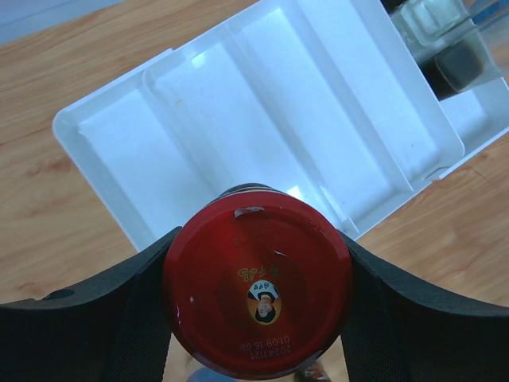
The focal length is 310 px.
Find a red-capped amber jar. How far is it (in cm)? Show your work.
Pixel: (258, 274)
Endpoints: (189, 353), (324, 218)
Span in pixels = √((324 - 189)² + (353 - 218)²) = 191 px
Physical span ≈ 6.2 cm
Distance = focal length × physical span / span in pixels = 310 × 6.2 / 191 = 10.1 cm
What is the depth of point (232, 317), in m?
0.10
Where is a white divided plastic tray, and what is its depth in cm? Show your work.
Pixel: (303, 97)
Endpoints: (120, 224), (412, 59)
Span in pixels = √((412 - 120)² + (224 - 59)²) = 335 px
Physical span ≈ 36.7 cm
Distance = focal length × physical span / span in pixels = 310 × 36.7 / 335 = 34.0 cm
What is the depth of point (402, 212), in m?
0.39
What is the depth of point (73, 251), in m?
0.33
